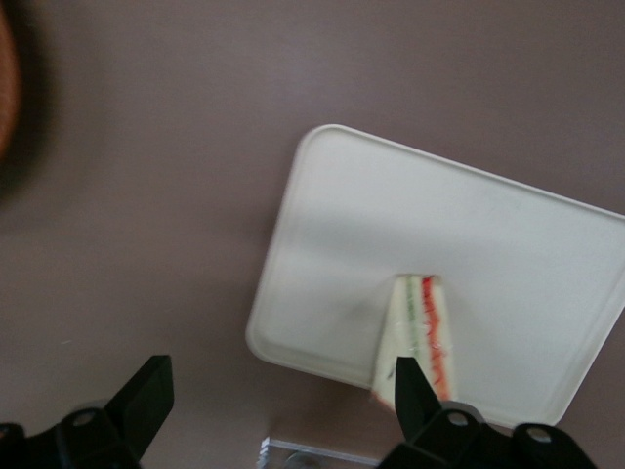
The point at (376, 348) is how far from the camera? roughly 0.432 metres
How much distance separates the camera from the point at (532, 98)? roughly 0.359 metres
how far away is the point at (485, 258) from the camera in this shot roughly 0.400 metres
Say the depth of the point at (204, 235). roughly 0.405 metres
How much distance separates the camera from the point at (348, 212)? roughly 0.392 metres
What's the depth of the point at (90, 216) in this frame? roughly 0.402 metres
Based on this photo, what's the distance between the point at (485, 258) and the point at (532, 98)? roughly 0.162 metres
